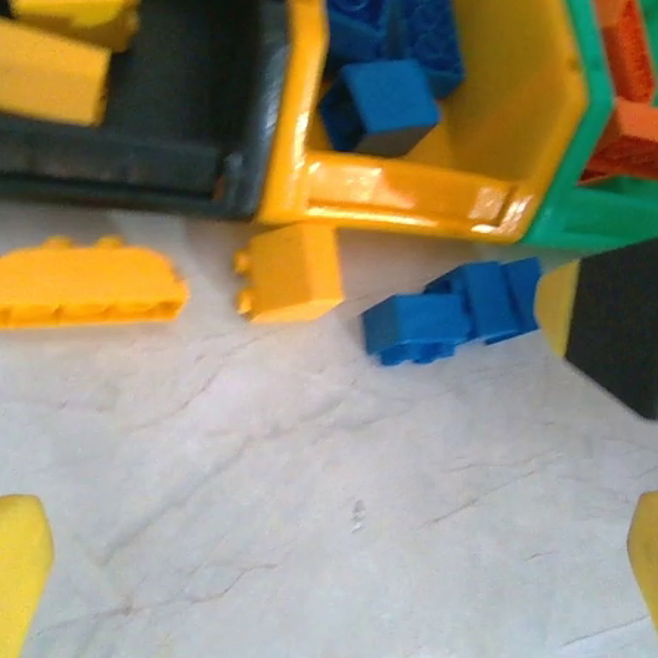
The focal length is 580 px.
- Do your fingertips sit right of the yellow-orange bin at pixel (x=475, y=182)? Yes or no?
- No.
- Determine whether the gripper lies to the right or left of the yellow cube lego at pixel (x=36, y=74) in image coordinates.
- Right.
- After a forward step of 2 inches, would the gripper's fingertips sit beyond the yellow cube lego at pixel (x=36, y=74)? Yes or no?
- No.
